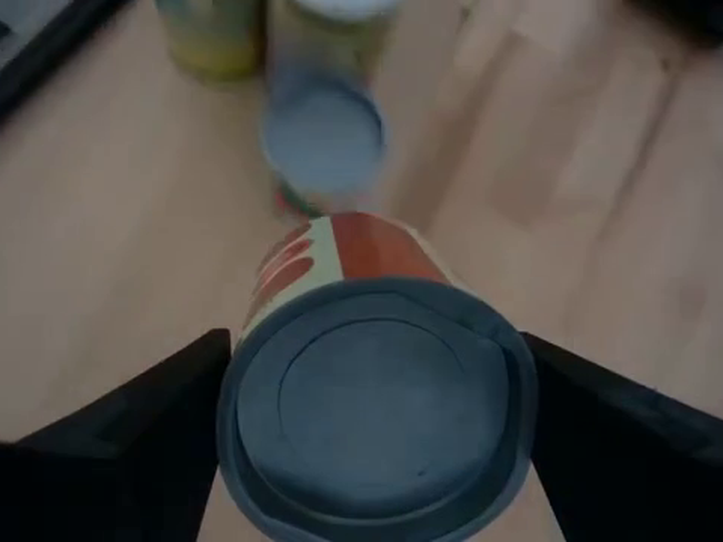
[request] Kindly provide the distance between point <48, 285> and the can at <369, 383>. Answer in centimetres. No need to be exact.
[reply] The distance of point <48, 285> from the can at <369, 383> is about 23 cm.
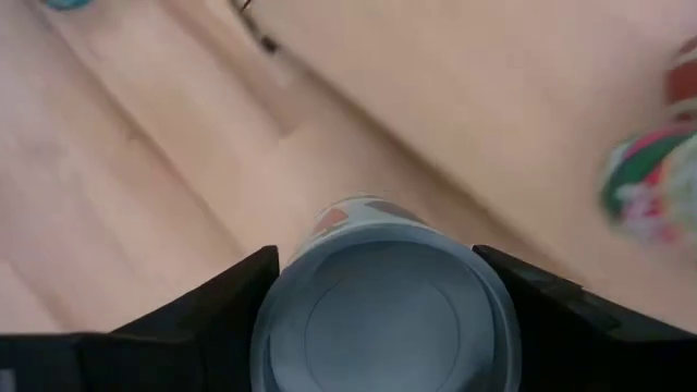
[request] Kindly provide the distance between point <37, 59> and the can at <380, 316>. Answer in centimetres. No need to be exact.
[reply] The distance of point <37, 59> from the can at <380, 316> is about 31 cm.
